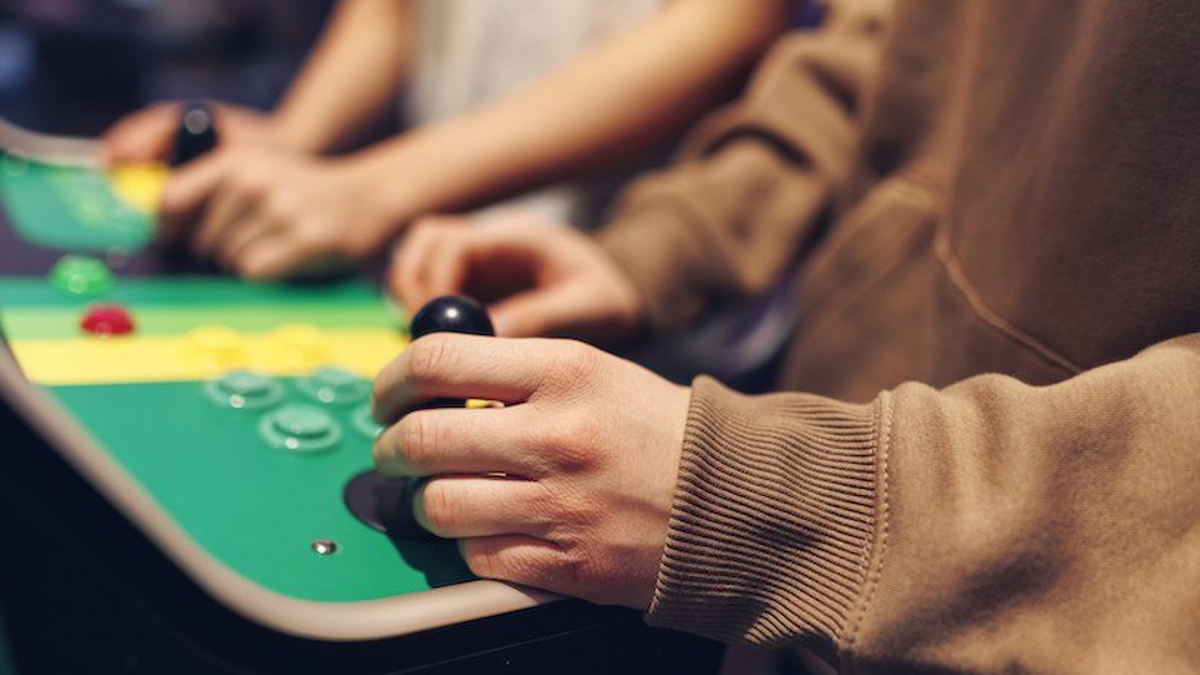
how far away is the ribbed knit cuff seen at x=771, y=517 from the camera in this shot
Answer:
12.6in
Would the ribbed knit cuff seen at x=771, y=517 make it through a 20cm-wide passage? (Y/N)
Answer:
Y
